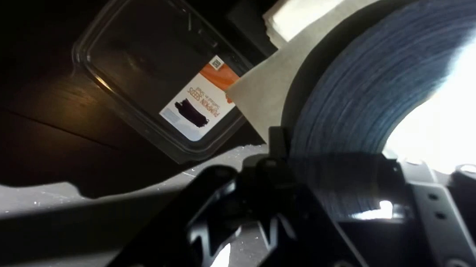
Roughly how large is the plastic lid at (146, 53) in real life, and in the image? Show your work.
True size ≈ 17.6 cm
Edges: (100, 11), (233, 132)
Size in pixels = √((233 - 100)² + (132 - 11)²) = 180 px
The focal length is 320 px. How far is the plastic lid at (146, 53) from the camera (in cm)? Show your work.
Distance from the camera = focal length × true size / size in pixels = 320 × 17.6 / 180 = 31.3 cm
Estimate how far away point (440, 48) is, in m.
0.123
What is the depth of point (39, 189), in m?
0.369
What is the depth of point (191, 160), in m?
0.365
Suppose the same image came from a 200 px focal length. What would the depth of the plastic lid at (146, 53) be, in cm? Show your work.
Distance from the camera = focal length × true size / size in pixels = 200 × 17.6 / 180 = 19.6 cm
